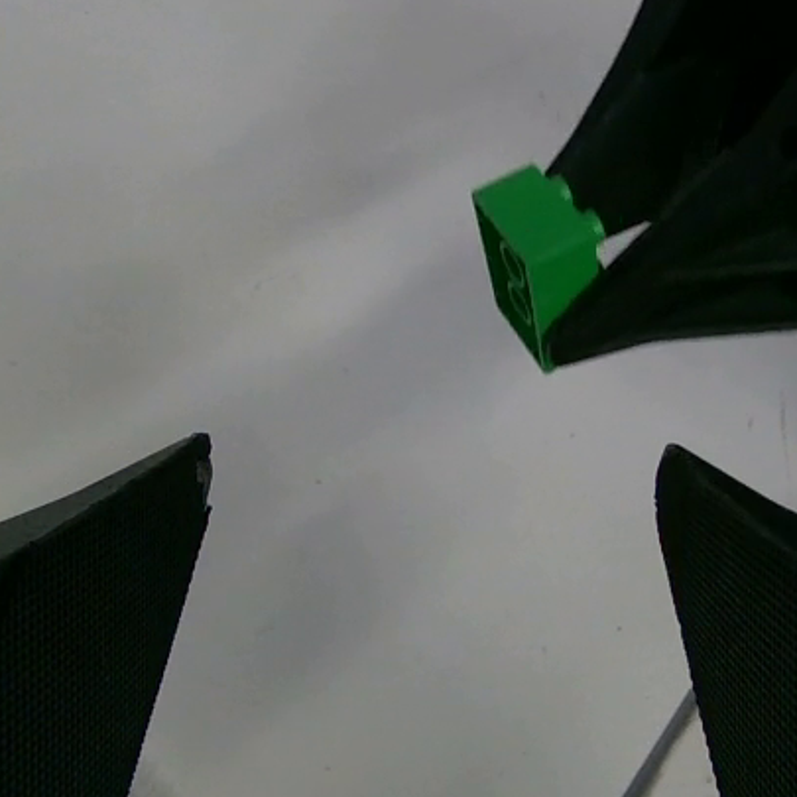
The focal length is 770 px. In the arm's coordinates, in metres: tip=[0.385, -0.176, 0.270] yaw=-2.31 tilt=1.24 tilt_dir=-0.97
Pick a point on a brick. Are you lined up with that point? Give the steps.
Brick: at (536, 262)
Where the gripper would land, going straight down: (144, 528)
Gap right in the picture ~ 0.032 m
Gap up in the picture ~ 0.051 m
Picture right, in the arm's axes = (cos(yaw), sin(yaw)) = (cos(-2.31), sin(-2.31)) = (-0.674, -0.739)
Picture up, in the arm's axes = (-sin(yaw), cos(yaw)) = (0.739, -0.674)
Move = gap right * picture right + gap up * picture up = 0.032 * (-0.674, -0.739) + 0.051 * (0.739, -0.674) = (0.016, -0.058) m
New position = tip + move = (0.385, -0.176) + (0.016, -0.058) = (0.401, -0.234) m
Length of the move = sqrt(0.016**2 + (-0.058)**2) = 0.060 m
Lined up (within 0.02 m)? 0.060 >= 0.02, so no
